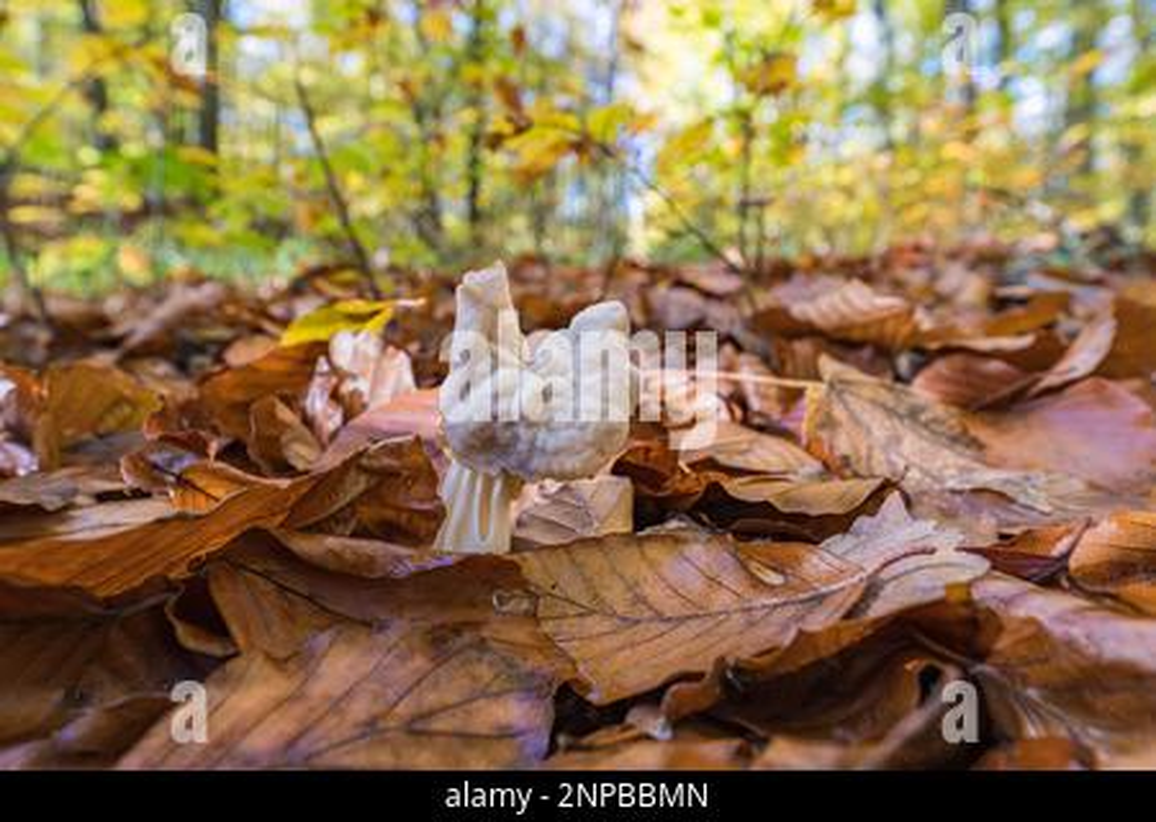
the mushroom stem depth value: 29.8 centimetres
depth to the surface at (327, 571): 27.9 centimetres
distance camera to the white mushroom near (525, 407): 26.3 centimetres
